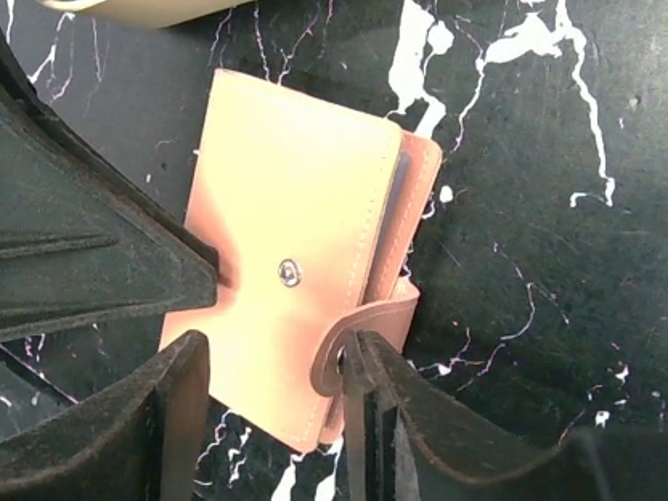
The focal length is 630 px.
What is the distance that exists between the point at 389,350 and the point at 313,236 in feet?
0.214

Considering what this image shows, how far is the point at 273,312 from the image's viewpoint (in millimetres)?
196

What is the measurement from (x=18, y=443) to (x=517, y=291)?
133 millimetres

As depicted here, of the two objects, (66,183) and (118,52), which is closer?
(66,183)

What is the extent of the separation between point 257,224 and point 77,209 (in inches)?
2.07

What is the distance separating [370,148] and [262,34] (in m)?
0.068

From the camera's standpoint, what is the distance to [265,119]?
0.187 meters

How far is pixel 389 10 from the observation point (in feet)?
0.610

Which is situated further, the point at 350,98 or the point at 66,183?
the point at 350,98

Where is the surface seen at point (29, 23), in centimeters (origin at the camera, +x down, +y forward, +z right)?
(-9.9, 27.0, -13.2)

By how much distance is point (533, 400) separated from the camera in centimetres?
17.6

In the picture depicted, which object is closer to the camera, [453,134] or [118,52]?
[453,134]

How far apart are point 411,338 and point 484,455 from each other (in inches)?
4.72

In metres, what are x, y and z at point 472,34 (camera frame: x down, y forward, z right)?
(-0.059, 0.174, 0.038)

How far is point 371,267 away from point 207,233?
0.193 ft

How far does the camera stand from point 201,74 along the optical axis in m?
0.225

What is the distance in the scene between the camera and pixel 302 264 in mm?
187

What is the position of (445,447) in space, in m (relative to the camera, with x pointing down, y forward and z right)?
(0.024, 0.078, 0.014)

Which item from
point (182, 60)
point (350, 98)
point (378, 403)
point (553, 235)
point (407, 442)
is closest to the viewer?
point (407, 442)

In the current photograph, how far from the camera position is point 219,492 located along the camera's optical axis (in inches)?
9.51

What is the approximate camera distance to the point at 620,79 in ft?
0.516

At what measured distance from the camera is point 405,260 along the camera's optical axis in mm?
191

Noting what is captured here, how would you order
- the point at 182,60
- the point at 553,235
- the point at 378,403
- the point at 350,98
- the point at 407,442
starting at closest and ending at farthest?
the point at 407,442 < the point at 378,403 < the point at 553,235 < the point at 350,98 < the point at 182,60
